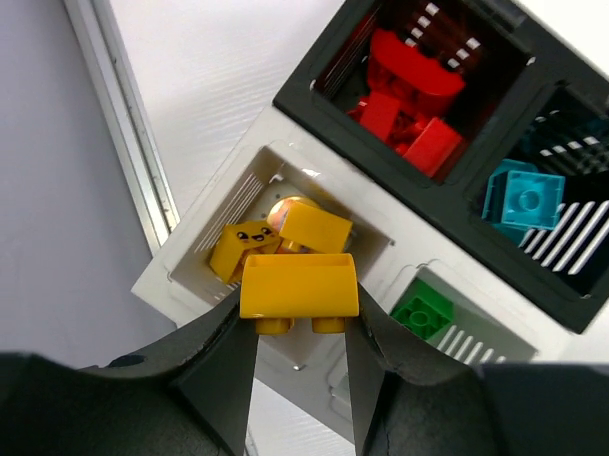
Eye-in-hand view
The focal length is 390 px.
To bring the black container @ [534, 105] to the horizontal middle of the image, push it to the left.
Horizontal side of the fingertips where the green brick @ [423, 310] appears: right
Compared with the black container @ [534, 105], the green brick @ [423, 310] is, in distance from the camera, farther.
